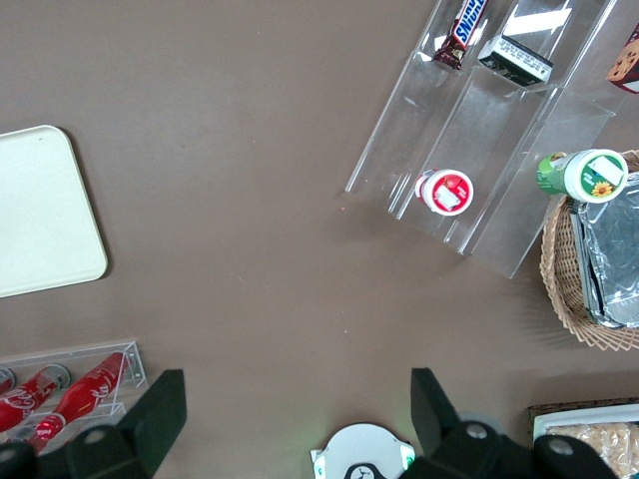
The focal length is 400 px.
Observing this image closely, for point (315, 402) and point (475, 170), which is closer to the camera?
point (475, 170)

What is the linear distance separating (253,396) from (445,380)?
344 millimetres

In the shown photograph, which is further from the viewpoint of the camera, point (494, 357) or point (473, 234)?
point (494, 357)

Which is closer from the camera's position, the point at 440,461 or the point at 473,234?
the point at 440,461

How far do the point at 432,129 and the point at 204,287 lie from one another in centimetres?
44.9

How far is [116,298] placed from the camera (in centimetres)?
67.0

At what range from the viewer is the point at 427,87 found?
59.0 cm

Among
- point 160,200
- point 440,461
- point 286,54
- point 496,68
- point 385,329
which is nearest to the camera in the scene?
point 440,461

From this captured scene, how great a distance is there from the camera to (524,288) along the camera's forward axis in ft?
2.183

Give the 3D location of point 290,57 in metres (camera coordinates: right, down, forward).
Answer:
(-0.052, -0.264, 0.584)

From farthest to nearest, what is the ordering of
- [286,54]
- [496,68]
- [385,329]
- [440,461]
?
[385,329] → [286,54] → [496,68] → [440,461]

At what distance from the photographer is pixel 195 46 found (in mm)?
582

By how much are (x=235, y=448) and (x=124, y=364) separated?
25.4cm

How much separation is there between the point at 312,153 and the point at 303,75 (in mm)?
114

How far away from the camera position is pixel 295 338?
0.687 m

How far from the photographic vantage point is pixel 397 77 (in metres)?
0.589

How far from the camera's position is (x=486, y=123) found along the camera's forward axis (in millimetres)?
601

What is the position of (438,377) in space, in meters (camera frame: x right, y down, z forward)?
(0.201, 0.251, 0.705)

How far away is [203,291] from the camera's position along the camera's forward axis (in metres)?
0.668

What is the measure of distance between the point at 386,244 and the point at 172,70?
42.2 cm

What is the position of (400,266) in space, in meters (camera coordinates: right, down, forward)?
(0.124, 0.050, 0.656)

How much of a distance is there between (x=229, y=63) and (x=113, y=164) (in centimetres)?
23.9

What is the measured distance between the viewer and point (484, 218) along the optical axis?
0.601 metres
